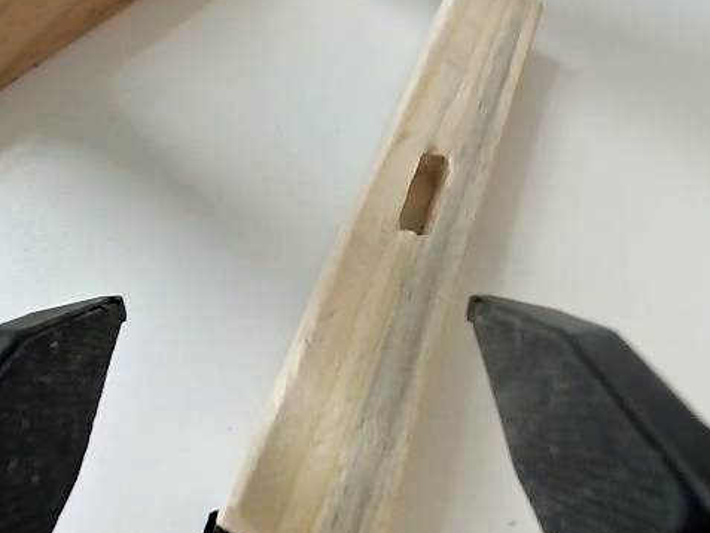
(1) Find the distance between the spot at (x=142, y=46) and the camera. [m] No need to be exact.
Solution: 0.17 m.
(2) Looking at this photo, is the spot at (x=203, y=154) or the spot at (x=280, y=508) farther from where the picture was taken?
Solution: The spot at (x=203, y=154).
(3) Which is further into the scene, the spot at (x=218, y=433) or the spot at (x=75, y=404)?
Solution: The spot at (x=218, y=433).
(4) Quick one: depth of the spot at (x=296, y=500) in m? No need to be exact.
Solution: 0.10 m.
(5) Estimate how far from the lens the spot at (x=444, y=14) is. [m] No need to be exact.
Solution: 0.18 m.
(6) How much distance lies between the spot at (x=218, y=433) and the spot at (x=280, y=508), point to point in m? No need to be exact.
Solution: 0.03 m.
